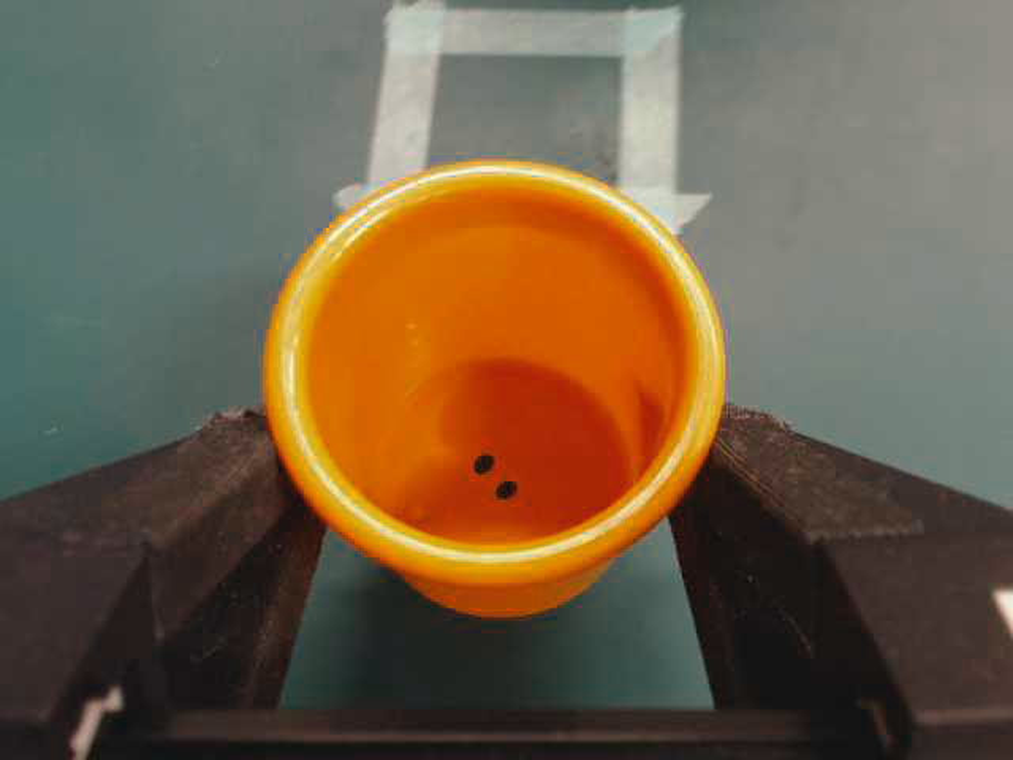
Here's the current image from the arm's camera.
Operator: The cup seen at x=494, y=363: how wide?
A. 2.2 inches B. 3.6 inches
Robot: A.
Operator: Work out how far the cup seen at x=494, y=363 is from the camera's viewpoint.
A. 6.4 inches B. 11.2 inches C. 19.7 inches
Robot: A.
